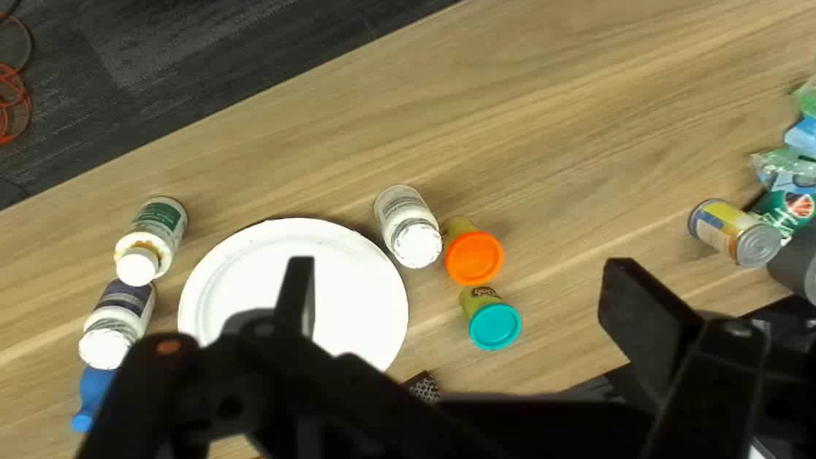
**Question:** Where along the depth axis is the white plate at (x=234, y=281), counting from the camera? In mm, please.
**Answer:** Approx. 493 mm.

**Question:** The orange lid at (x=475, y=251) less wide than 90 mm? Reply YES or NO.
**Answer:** YES.

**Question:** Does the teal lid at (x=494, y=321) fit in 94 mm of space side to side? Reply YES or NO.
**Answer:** YES.

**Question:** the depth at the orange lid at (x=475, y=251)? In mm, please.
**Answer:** Approx. 473 mm.

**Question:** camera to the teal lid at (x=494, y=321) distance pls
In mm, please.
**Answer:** Approx. 511 mm.

